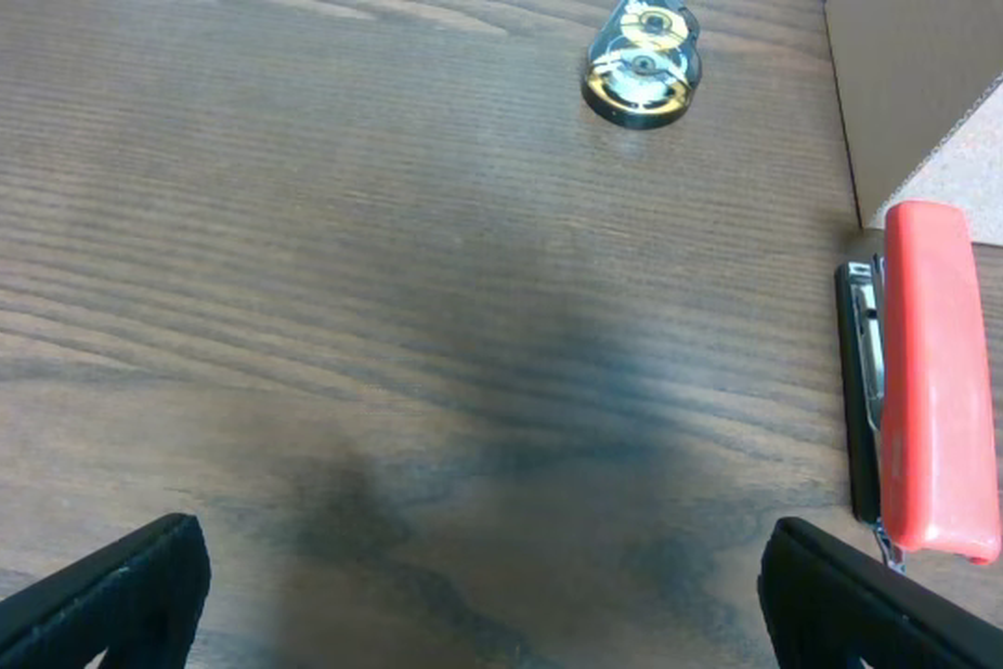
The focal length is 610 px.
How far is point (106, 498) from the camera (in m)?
0.173
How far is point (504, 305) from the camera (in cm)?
20.4
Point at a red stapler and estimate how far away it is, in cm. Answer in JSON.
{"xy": [911, 313], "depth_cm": 16.4}
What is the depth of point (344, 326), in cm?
20.0
